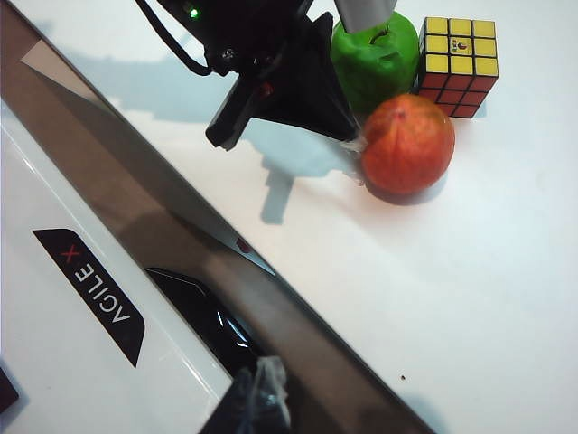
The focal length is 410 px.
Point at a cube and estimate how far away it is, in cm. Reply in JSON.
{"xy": [458, 51], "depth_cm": 32.9}
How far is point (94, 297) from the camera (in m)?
0.333
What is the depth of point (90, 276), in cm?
33.9
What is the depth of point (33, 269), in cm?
34.1
